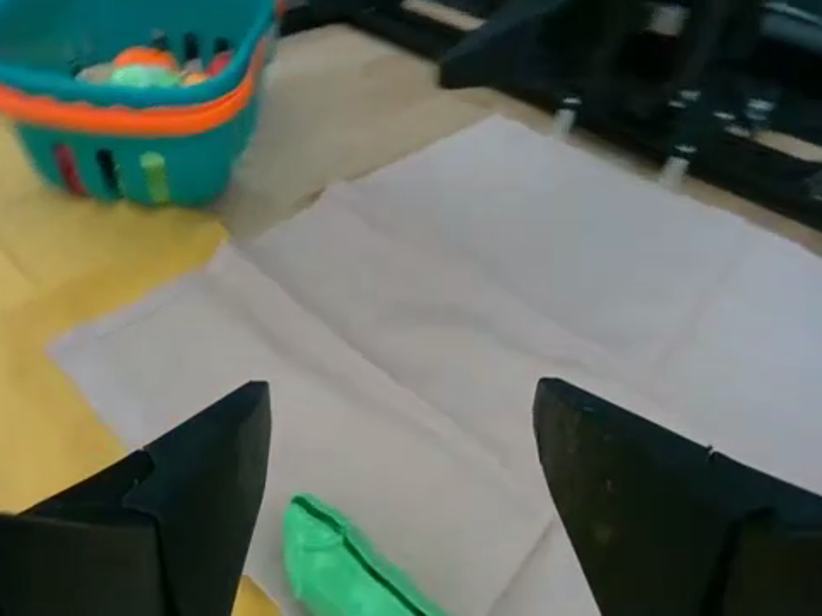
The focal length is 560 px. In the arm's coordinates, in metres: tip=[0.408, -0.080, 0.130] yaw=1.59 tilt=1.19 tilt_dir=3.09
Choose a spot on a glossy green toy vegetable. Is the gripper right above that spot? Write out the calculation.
Glossy green toy vegetable: at (346, 582)
Going straight down, the gripper lands: below the image
Error right in the image ≈ 0.010 m
Error up in the image ≈ 0.009 m
Image right, in the arm's axes = (cos(yaw), sin(yaw)) = (cos(1.59), sin(1.59)) = (-0.019, 1.000)
Image up, in the arm's axes = (-sin(yaw), cos(yaw)) = (-1.000, -0.019)
Move = error right × image right + error up × image up = 0.010 × (-0.019, 1.000) + 0.009 × (-1.000, -0.019) = (-0.009, 0.010) m
Goal = tip + move = (0.408, -0.080) + (-0.009, 0.010) = (0.399, -0.070) m
Length of the move = √((-0.009)² + 0.010²) = 0.013 m
Lined up (within 0.02 m)? 0.013 < 0.02, so yes
